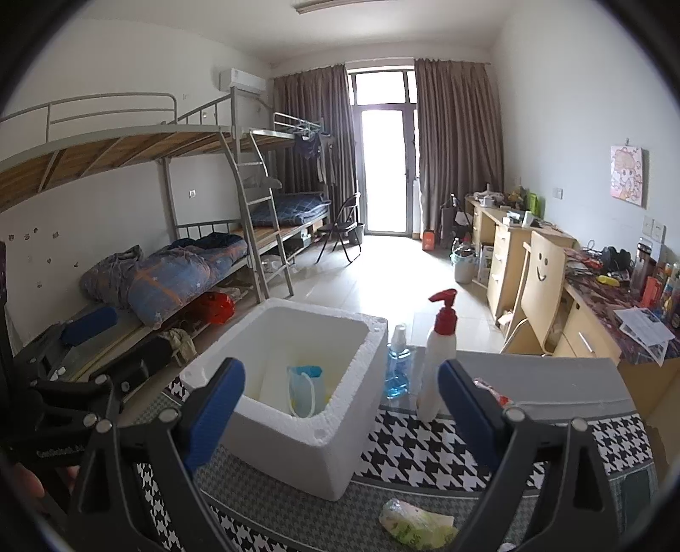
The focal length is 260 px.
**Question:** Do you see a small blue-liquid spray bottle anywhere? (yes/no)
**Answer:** Yes

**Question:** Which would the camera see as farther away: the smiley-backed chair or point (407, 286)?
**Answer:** Point (407, 286)

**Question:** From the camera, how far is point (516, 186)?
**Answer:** About 2.2 m

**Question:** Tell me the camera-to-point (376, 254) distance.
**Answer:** About 3.0 m

